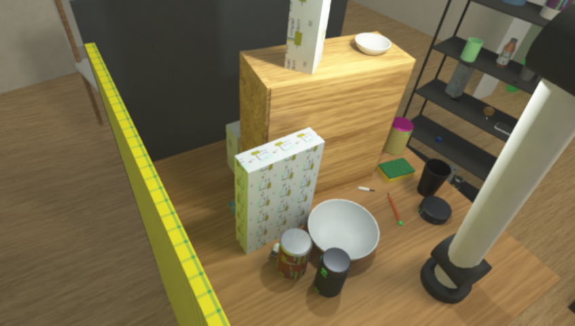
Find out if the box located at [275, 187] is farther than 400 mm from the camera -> yep
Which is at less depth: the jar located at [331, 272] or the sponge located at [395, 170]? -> jar
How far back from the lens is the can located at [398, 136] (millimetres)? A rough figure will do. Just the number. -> 1135
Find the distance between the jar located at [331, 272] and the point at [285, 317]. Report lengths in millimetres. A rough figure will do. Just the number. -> 151
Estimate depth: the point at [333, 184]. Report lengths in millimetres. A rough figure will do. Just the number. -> 1021
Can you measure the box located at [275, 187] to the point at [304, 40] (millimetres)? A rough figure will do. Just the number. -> 305
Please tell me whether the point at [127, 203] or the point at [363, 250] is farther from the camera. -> point at [127, 203]
